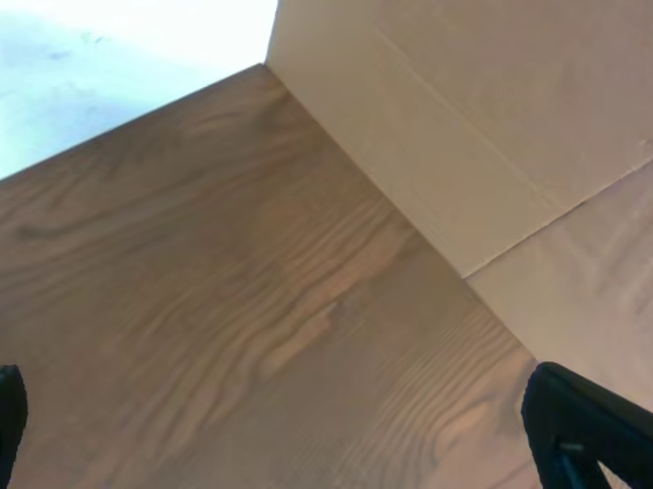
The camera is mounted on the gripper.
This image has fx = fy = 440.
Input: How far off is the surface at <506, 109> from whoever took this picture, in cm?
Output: 39.6 centimeters
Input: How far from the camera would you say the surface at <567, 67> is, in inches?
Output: 13.5 inches
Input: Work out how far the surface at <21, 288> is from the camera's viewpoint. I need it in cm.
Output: 42.1 centimeters
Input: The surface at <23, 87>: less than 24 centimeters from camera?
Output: no
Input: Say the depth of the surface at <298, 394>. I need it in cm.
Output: 45.6 centimeters
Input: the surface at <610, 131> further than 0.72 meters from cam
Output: no
